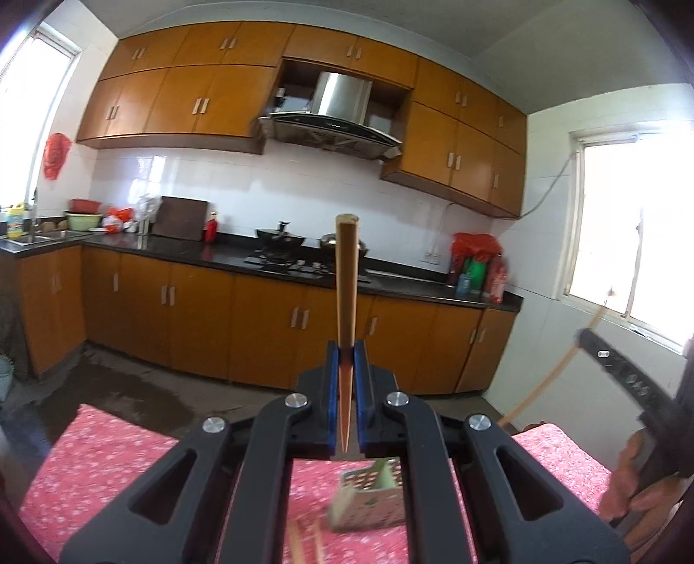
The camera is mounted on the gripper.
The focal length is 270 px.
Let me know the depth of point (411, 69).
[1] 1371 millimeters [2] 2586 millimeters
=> [1]
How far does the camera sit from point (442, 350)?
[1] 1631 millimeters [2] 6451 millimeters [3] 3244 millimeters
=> [1]
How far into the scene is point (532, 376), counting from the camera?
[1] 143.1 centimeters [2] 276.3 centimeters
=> [1]
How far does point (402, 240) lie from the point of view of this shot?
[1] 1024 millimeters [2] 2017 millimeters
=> [2]
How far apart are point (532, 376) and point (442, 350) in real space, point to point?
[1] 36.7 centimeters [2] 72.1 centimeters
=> [2]
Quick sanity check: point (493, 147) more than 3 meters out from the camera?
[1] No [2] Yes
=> [1]
